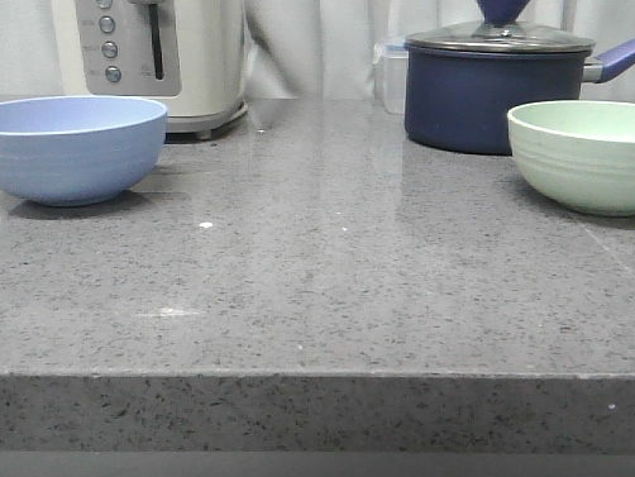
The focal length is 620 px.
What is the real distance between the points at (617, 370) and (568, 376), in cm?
1.9
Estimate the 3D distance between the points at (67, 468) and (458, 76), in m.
0.42
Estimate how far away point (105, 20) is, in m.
0.53
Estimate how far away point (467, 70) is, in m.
0.52
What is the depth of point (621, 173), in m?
0.36
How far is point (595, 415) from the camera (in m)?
0.25
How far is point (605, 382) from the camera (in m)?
0.24
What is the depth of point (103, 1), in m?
0.53
